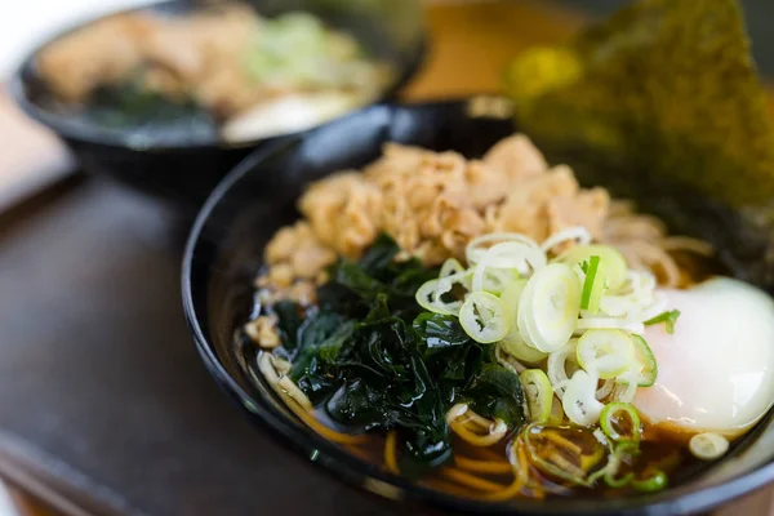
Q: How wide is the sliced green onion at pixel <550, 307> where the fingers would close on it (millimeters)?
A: My estimate is 16 mm.
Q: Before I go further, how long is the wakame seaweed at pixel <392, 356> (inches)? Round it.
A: Somewhere around 3 in.
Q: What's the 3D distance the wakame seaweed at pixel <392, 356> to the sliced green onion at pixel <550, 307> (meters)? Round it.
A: The distance is about 0.05 m.
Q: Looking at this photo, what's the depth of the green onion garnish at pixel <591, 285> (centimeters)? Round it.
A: Approximately 30 cm.
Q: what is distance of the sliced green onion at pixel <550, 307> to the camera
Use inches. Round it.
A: About 12 in from the camera.
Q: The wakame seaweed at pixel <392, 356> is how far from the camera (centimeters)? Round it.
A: Close to 31 cm.
